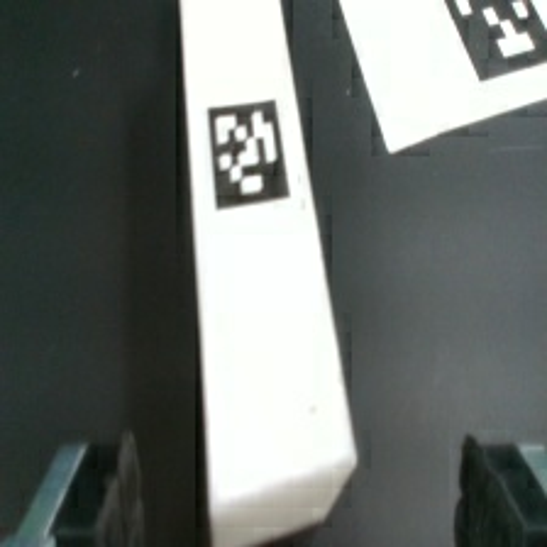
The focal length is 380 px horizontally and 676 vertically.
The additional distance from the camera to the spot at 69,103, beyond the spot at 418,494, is 0.031 m.
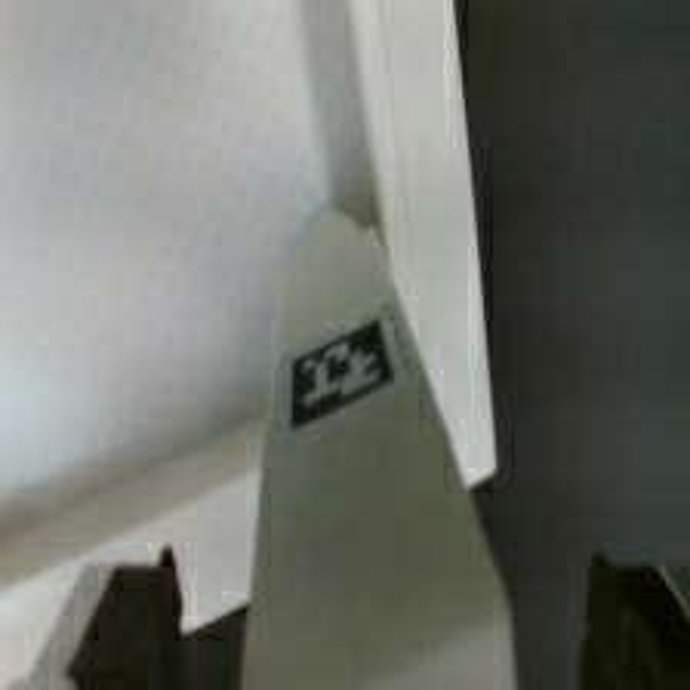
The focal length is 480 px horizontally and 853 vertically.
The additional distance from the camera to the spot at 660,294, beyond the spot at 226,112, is 0.031 m.
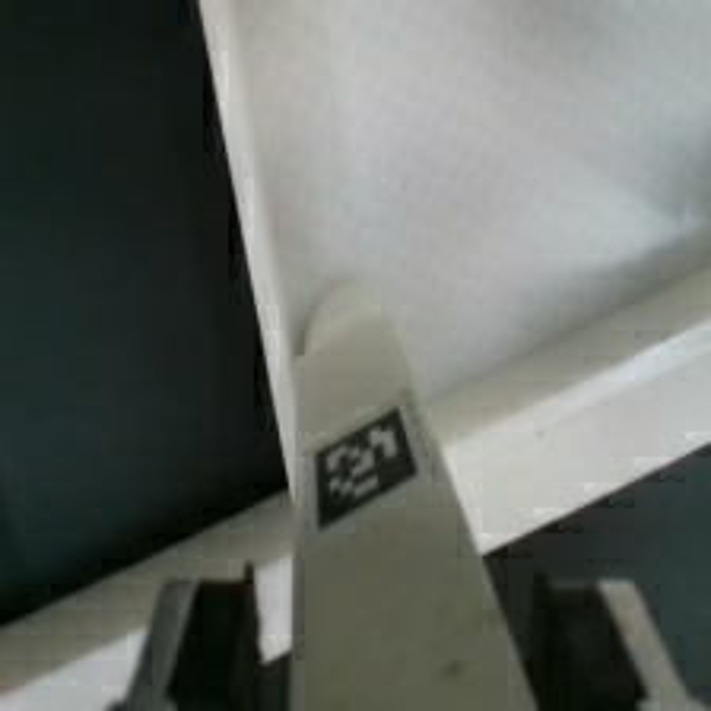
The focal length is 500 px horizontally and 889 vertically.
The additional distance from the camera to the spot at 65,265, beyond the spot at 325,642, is 0.094 m.
